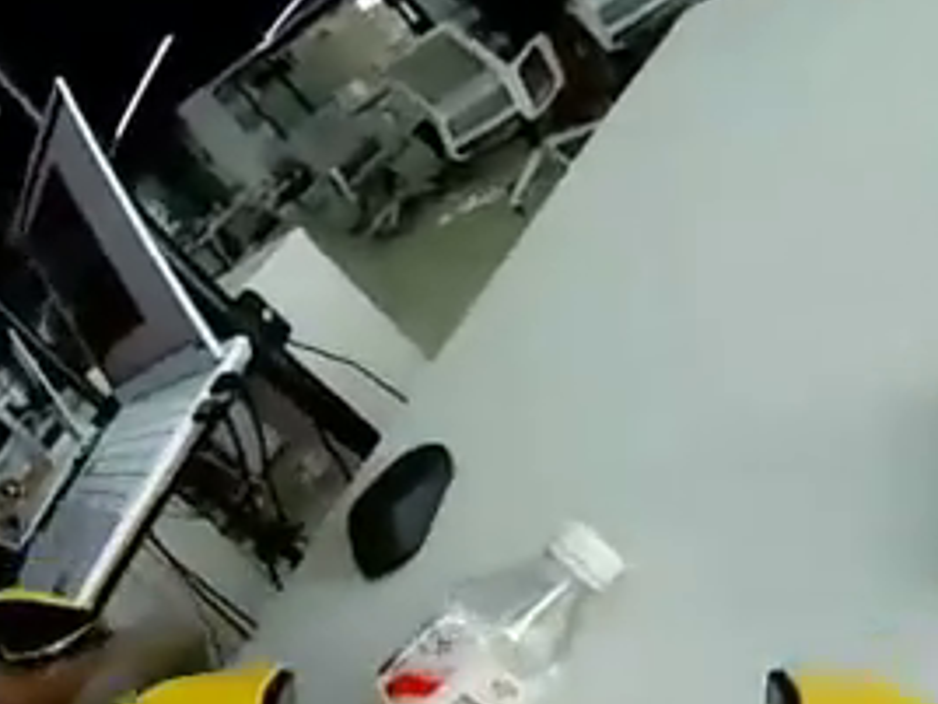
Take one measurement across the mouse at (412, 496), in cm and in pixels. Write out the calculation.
Real span ≈ 8.8 cm
Edge pixels: (355, 554), (449, 460)
Span in pixels = √((449 - 355)² + (554 - 460)²) = 133 px
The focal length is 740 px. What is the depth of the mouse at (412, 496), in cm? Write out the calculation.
Distance = focal length × real span / span in pixels = 740 × 8.8 / 133 = 49.0 cm
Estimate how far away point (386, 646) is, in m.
0.400
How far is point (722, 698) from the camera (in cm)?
24.5
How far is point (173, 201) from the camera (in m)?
4.915
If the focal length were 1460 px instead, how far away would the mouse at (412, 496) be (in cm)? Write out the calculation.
Distance = focal length × real span / span in pixels = 1460 × 8.8 / 133 = 96.6 cm
